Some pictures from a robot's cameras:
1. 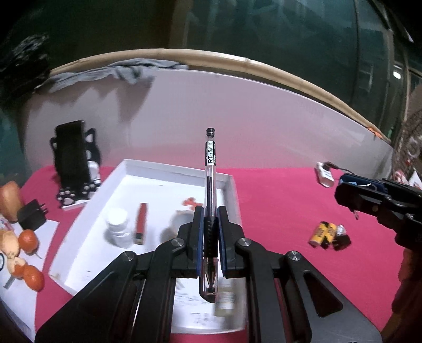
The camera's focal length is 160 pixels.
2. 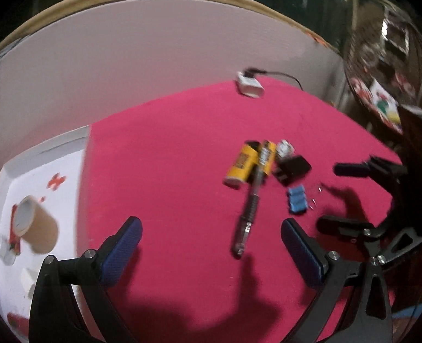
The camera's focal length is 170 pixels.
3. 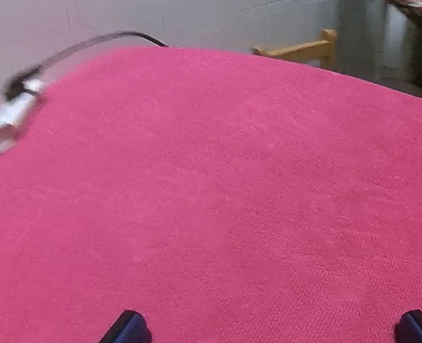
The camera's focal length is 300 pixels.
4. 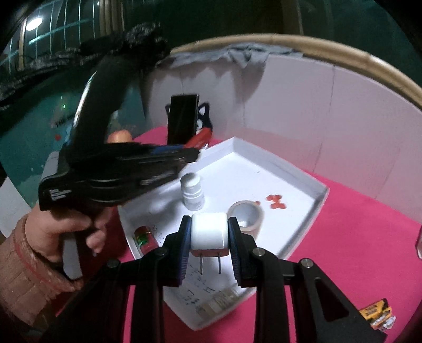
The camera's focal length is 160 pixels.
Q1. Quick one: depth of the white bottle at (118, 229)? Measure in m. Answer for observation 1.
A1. 0.182 m.

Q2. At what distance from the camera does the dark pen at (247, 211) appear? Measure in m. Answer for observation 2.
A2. 0.159 m.

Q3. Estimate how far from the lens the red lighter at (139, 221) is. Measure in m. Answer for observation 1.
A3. 0.240 m.

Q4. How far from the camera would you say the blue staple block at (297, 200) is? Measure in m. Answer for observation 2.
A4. 0.172 m.

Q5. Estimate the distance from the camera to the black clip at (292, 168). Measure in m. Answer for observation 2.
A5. 0.190 m.

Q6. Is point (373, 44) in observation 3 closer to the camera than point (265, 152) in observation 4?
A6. No.

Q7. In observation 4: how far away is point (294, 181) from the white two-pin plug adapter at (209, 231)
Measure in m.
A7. 0.253 m.

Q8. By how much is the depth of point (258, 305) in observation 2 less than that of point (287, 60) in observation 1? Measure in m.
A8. 0.378 m.

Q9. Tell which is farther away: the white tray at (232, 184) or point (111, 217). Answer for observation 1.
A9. The white tray at (232, 184).

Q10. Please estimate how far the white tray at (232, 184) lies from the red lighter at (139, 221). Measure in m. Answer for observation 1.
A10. 0.191 m.

